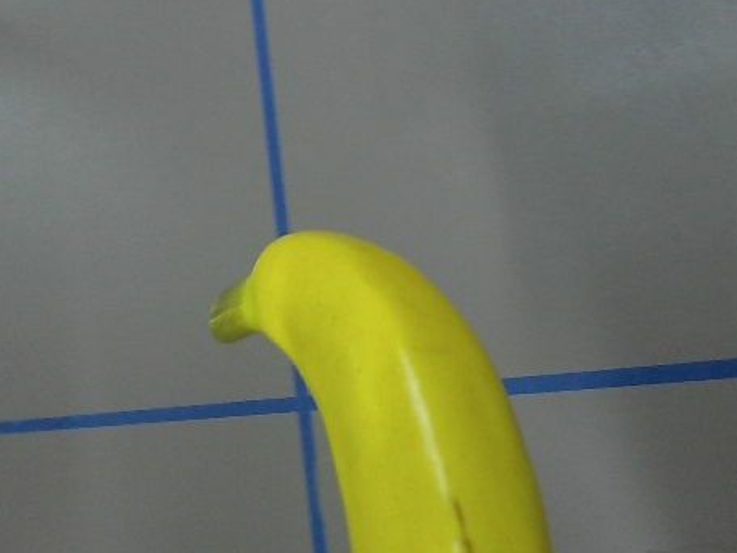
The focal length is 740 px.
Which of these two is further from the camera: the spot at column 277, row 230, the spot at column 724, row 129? Farther: the spot at column 277, row 230
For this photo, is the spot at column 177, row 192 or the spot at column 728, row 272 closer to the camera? The spot at column 728, row 272 is nearer.
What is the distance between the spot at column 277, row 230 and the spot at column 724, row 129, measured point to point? approx 28.4 centimetres
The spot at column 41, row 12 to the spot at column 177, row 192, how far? It's about 21.1 centimetres.
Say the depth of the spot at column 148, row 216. Around 55.6 centimetres.
